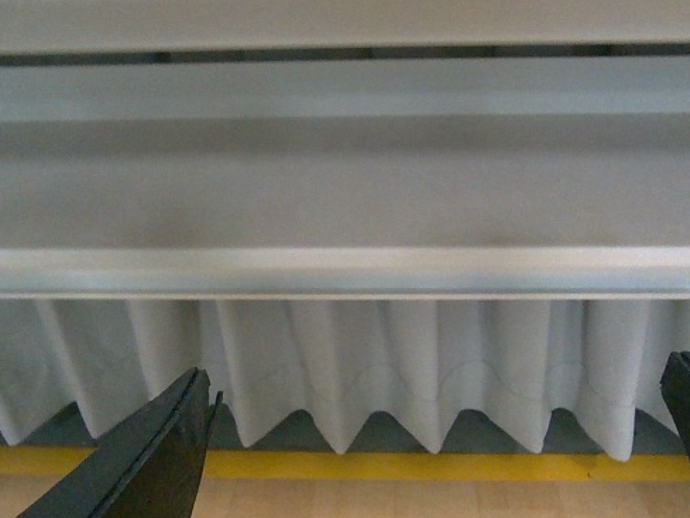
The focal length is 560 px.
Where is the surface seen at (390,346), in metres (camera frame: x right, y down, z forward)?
(0.069, 0.133, 0.857)

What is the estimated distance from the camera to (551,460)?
0.780 m

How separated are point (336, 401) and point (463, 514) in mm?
229

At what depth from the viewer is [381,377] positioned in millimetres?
831

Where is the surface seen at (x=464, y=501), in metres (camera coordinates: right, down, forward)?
(0.164, 0.332, 0.768)

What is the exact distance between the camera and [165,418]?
0.086m

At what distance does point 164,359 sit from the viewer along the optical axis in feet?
2.629

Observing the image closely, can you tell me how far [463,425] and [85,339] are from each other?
571 mm

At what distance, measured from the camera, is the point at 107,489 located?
0.235 feet

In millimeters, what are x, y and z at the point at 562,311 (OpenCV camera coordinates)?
(310, 74, 789)

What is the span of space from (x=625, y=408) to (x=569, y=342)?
117 mm

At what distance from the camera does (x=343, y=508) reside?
2.540 ft

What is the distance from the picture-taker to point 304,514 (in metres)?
0.772

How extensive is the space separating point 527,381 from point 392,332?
20.9 centimetres

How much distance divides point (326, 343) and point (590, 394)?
0.384 metres

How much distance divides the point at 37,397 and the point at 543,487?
2.366ft

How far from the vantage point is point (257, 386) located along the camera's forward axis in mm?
824

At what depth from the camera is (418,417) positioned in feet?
2.593
